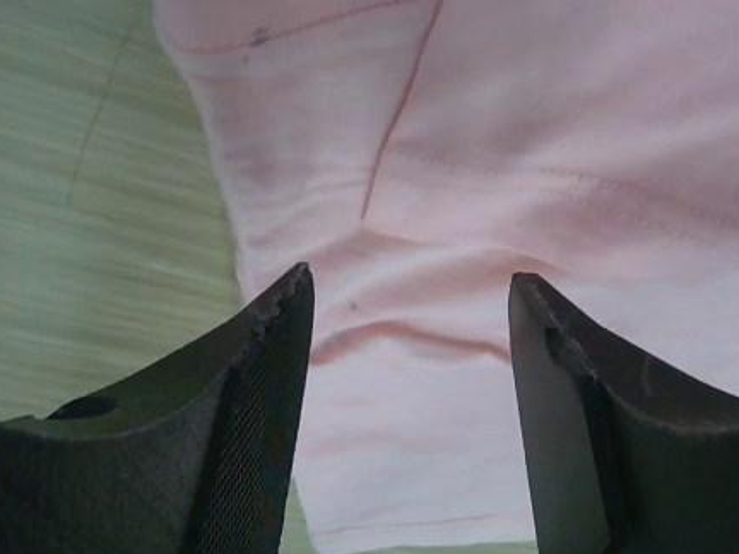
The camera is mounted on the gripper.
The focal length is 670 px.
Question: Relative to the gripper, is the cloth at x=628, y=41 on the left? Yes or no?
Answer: No

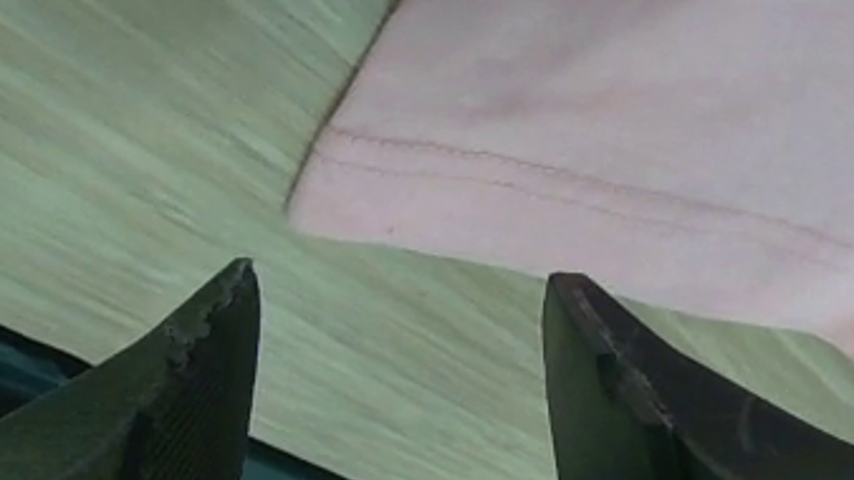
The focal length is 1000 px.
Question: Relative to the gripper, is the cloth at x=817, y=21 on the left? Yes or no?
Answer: No

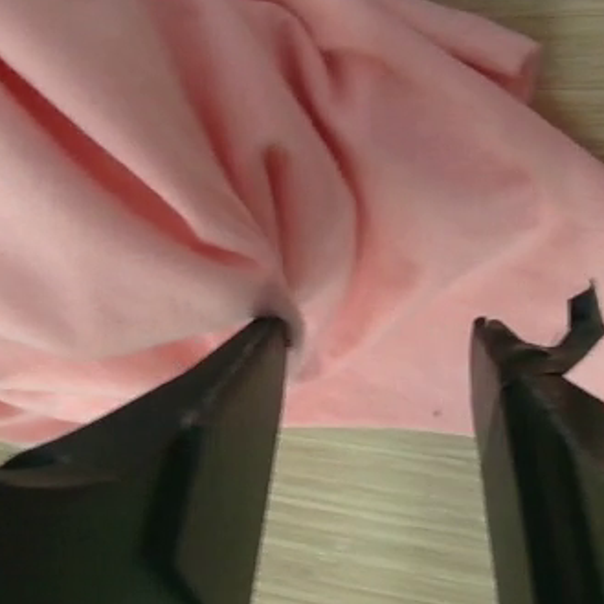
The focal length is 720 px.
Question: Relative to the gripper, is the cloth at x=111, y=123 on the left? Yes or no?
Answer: Yes

